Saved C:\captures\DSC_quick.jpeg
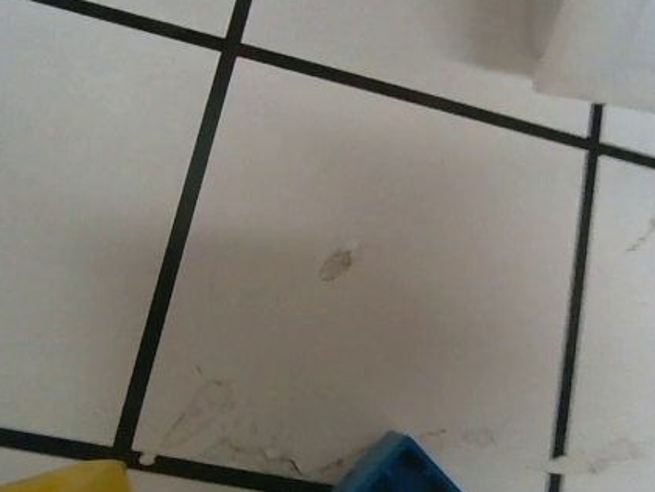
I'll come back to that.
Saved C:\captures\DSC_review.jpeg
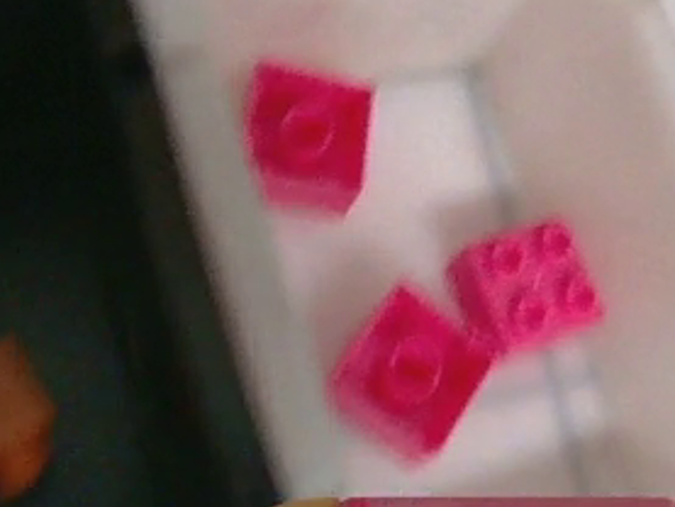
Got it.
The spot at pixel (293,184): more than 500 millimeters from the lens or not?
no
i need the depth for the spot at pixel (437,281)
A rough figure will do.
~268 millimeters
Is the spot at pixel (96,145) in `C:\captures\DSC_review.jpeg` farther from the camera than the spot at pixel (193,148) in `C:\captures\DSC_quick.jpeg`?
yes
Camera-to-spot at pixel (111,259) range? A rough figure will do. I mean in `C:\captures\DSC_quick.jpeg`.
~144 millimeters
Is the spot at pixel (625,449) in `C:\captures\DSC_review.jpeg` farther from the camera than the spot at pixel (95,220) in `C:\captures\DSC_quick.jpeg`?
yes
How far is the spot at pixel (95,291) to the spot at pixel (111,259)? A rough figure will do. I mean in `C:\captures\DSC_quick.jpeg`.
~8 millimeters
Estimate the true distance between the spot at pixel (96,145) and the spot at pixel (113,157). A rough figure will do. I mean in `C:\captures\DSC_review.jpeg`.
~20 millimeters
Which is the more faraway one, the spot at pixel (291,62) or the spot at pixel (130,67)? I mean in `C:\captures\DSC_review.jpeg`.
the spot at pixel (291,62)
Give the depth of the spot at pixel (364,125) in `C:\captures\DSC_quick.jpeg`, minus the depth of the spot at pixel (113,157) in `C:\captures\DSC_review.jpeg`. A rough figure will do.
-35 millimeters
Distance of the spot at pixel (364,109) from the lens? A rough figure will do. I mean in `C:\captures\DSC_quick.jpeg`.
~159 millimeters
